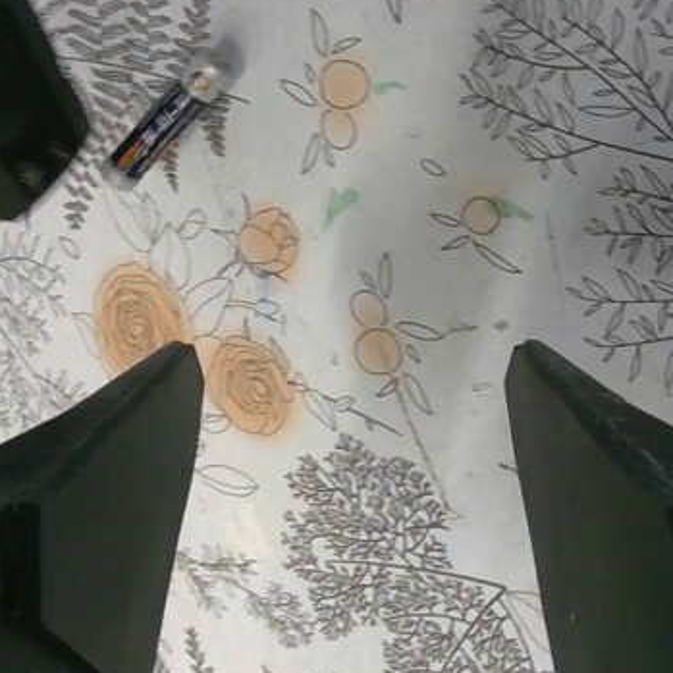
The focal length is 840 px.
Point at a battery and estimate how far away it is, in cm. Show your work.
Position in the image: (193, 93)
Edges: (117, 181), (219, 61)
Size in pixels = √((219 − 117)² + (181 − 61)²) = 157 px
Physical size ≈ 4.1 cm
Distance from the camera = focal length × physical size ÷ size in pixels = 840 × 4.1 ÷ 157 = 21.9 cm
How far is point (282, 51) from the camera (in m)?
0.19
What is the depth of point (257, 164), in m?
0.20
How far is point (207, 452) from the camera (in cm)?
23.1
